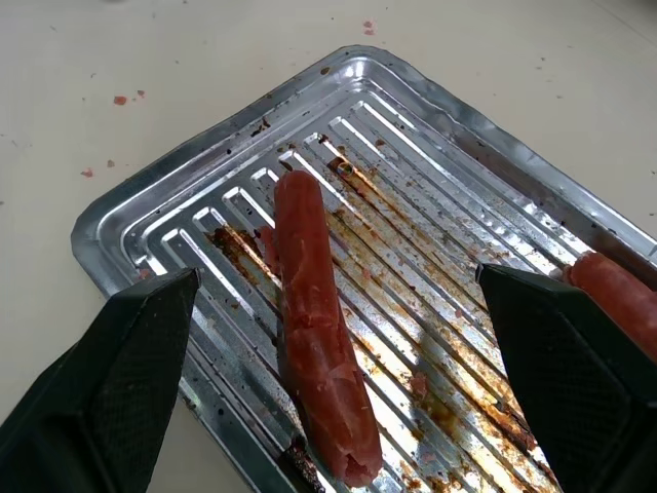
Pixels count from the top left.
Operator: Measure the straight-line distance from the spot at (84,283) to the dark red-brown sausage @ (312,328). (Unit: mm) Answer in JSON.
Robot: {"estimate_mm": 76}
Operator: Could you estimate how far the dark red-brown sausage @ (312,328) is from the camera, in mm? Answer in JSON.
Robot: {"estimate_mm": 110}
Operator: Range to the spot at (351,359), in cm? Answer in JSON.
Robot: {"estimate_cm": 11.0}
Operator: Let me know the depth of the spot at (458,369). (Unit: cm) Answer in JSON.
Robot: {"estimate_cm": 12.1}
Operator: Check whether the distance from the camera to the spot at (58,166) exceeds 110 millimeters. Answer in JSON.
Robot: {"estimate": true}
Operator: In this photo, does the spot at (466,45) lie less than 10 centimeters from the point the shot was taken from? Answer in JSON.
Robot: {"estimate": false}
